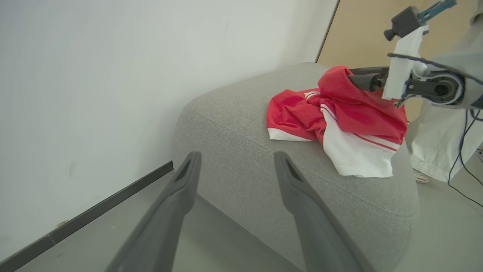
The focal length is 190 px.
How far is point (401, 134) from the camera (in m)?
0.301
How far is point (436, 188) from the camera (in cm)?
86.3
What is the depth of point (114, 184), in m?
0.506
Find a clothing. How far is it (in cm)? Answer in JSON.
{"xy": [298, 113], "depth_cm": 33.9}
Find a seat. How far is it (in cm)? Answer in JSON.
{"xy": [234, 124], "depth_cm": 38.3}
